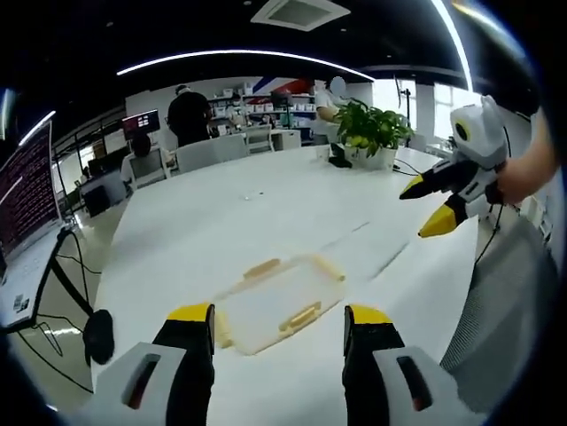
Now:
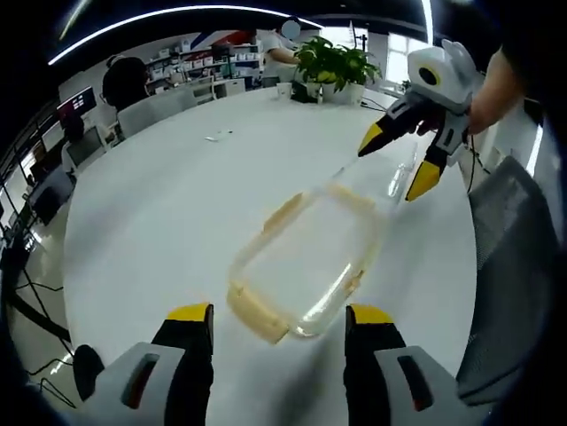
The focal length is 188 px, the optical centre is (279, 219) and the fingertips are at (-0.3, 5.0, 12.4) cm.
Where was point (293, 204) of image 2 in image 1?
[270, 266]
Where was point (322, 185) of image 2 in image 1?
[307, 253]
